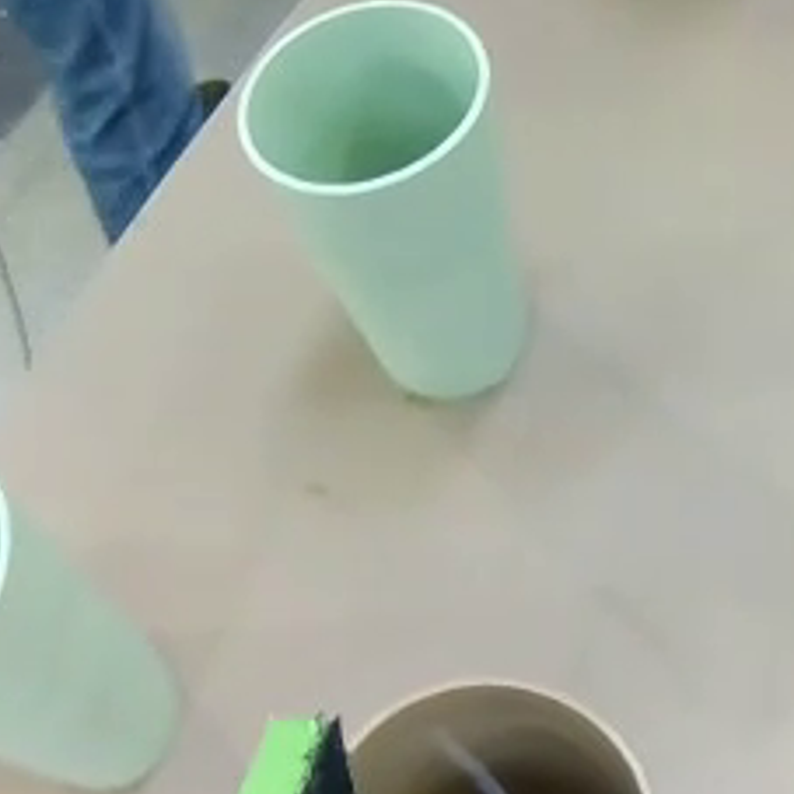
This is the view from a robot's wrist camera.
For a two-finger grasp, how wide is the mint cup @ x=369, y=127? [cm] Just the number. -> 7.2
